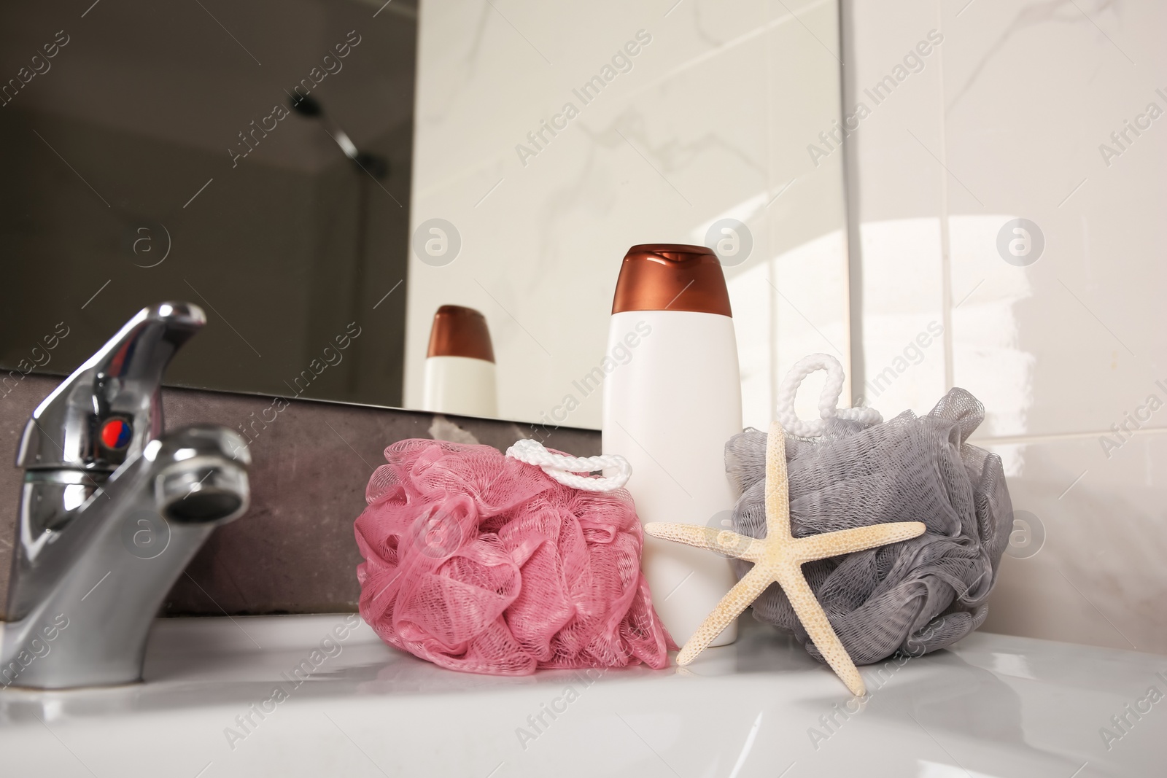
Question: How far does the camera sit from the gray mesh sponge located at (878, 493) in mm?
Answer: 422 mm.

Question: Say the depth of the white plastic bottle located at (676, 419). Use mm.
Answer: 464 mm.

Question: Let me know whether the copper bottle cap located at (671, 280) is farther from the camera than 600 mm. Answer yes or no.
Answer: No.

Question: Check whether the white hanging loop cord located at (573, 467) lies at a greater depth than the spot at (1098, 88). Answer yes or no.
Answer: No.

Question: Judging by depth only, is the spot at (657, 464) nearer to the viewer than the pink mesh sponge located at (501, 566)? Answer yes or no.
Answer: No.

Question: The starfish — depth in mm?
Answer: 417 mm.

